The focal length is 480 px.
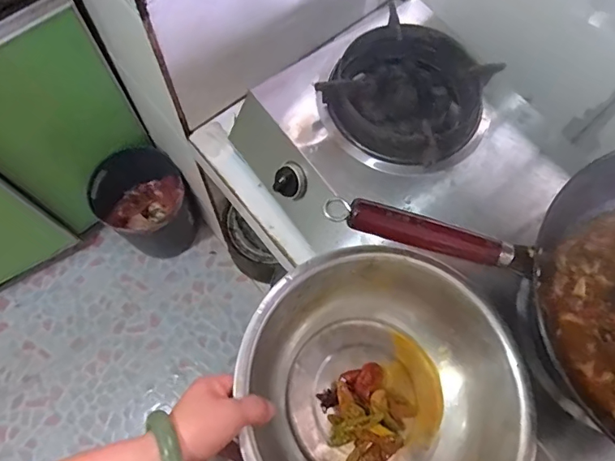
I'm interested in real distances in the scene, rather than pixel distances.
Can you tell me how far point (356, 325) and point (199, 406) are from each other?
221 mm

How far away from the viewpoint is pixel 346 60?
700 mm

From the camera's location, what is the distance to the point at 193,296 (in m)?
1.30

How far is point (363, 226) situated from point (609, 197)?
0.29m

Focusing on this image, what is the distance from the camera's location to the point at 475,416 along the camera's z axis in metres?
0.51

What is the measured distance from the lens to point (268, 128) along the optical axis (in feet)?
2.46

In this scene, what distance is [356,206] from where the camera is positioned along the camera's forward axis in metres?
0.47

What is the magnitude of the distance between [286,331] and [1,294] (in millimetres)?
1084

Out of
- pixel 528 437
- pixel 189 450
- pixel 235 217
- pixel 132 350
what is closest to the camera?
pixel 189 450

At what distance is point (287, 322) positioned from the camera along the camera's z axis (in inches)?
19.78

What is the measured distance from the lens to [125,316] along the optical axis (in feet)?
4.17

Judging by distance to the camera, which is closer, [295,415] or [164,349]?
[295,415]

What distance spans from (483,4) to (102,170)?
2.935 feet

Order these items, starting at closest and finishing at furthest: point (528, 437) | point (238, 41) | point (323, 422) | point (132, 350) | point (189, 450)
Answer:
point (189, 450) → point (528, 437) → point (323, 422) → point (238, 41) → point (132, 350)

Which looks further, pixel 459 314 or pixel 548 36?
pixel 548 36

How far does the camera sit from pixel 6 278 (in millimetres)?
1197

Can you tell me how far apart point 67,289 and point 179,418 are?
104.5cm

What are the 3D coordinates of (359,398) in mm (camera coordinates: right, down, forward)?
(56, 181, 515)

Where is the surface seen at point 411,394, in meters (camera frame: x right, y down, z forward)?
(0.118, 0.185, 0.539)

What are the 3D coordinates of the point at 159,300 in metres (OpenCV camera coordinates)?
(-0.400, 0.190, 1.291)

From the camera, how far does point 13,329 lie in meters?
1.23

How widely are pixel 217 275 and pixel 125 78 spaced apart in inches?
21.73

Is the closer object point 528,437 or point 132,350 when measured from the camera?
point 528,437
